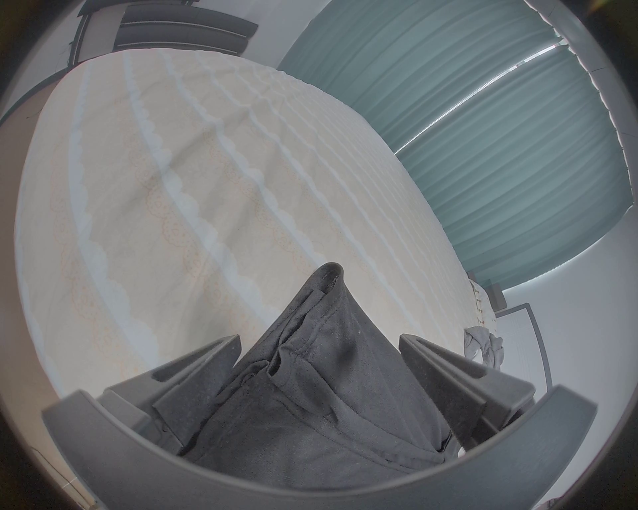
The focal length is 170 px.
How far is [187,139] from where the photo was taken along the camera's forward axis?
0.412 ft

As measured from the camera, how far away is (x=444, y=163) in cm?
109.5

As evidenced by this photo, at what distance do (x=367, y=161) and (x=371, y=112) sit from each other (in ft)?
4.143

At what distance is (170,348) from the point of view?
0.240 feet

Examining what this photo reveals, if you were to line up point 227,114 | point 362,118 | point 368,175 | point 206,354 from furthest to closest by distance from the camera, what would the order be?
1. point 362,118
2. point 368,175
3. point 227,114
4. point 206,354

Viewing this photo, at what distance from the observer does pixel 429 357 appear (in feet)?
0.206

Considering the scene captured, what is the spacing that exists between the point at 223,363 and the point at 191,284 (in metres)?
0.056

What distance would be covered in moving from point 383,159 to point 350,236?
2.011 feet

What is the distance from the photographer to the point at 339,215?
0.766ft

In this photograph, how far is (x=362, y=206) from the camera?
29.4cm

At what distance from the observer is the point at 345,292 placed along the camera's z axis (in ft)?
0.582

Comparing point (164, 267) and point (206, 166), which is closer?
point (164, 267)

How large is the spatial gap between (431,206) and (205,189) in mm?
1658

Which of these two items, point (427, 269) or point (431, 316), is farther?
point (427, 269)

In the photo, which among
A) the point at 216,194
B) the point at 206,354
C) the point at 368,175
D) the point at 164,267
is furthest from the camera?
the point at 368,175

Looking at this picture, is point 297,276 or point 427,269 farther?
point 427,269

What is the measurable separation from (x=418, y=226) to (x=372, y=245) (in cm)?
37.1

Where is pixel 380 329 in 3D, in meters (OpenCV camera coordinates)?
(0.078, 0.092, 0.198)

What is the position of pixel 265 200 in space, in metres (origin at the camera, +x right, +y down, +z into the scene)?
(-0.051, -0.054, 0.162)

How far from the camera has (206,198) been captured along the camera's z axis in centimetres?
12.2

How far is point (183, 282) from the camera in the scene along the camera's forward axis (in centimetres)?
9.3

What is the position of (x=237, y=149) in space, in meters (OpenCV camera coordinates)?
(-0.088, -0.116, 0.161)

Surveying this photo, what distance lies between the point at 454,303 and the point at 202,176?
72.7 cm
